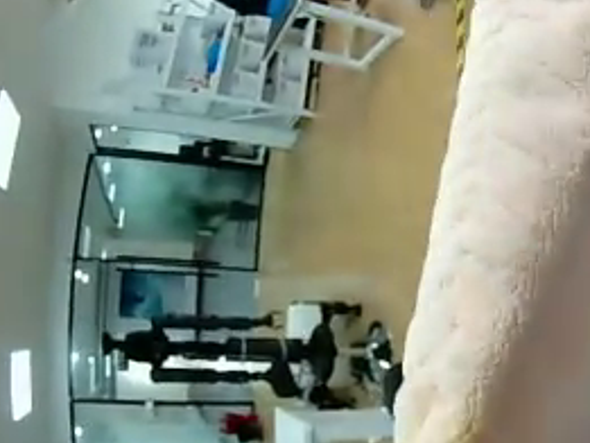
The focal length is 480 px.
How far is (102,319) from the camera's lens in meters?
4.477

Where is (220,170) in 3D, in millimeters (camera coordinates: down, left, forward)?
(-535, 791, 4975)

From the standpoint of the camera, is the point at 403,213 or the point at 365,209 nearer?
the point at 403,213

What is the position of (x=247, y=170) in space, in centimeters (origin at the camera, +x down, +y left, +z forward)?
(-54.0, 51.4, 507.7)

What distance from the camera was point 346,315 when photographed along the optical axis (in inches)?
111.27

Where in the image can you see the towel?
(584, 204)

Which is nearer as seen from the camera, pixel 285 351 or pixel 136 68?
pixel 285 351

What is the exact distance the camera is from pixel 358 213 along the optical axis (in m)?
2.889

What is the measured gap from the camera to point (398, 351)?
226.2cm

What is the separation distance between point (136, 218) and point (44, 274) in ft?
3.676

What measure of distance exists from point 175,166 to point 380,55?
103.40 inches

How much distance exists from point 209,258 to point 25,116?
2428 millimetres

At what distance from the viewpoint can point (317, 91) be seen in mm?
3985

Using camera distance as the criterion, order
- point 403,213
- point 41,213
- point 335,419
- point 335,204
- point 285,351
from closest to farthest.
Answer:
point 335,419
point 403,213
point 285,351
point 335,204
point 41,213

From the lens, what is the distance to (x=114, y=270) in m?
4.550

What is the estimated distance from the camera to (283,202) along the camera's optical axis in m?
4.434

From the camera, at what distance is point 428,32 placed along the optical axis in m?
2.372

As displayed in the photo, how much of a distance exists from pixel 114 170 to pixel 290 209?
187.3 cm
